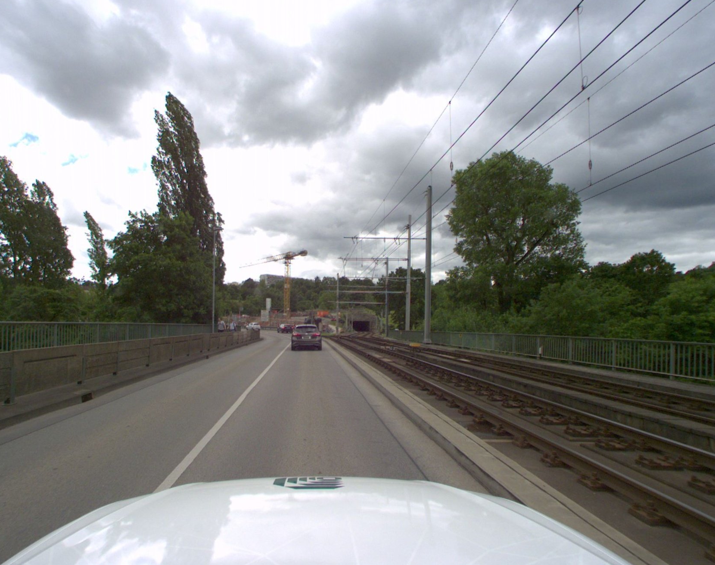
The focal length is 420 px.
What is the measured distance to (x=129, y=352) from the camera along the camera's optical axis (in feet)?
33.5

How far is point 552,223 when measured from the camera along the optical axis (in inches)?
2212

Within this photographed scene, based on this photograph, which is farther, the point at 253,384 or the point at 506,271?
the point at 506,271

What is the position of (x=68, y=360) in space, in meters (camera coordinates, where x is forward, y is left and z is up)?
(7.38, 5.67, -1.49)

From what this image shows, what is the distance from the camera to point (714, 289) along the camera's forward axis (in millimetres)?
38667

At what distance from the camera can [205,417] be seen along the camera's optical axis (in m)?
6.26

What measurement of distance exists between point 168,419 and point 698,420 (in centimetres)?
819

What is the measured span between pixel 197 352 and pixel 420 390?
1169 centimetres

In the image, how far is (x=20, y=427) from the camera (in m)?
5.23

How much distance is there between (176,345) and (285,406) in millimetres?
8567

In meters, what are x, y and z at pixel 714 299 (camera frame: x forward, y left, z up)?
(39.35, -29.30, -1.63)

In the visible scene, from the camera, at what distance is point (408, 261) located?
44310 millimetres

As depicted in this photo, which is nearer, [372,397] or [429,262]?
[372,397]

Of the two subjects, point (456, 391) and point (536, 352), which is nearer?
point (456, 391)

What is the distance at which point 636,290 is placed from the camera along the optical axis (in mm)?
50038

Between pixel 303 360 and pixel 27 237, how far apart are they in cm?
4172

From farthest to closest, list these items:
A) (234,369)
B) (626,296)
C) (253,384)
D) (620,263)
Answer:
1. (620,263)
2. (626,296)
3. (234,369)
4. (253,384)

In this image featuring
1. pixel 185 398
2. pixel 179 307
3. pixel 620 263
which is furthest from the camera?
pixel 620 263

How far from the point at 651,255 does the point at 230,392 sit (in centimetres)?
5783

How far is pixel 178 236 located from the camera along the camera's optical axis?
30538 millimetres

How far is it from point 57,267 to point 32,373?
165 feet

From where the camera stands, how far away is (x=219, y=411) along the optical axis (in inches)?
262

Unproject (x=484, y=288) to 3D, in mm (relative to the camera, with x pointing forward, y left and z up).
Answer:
(60273, -16816, -997)
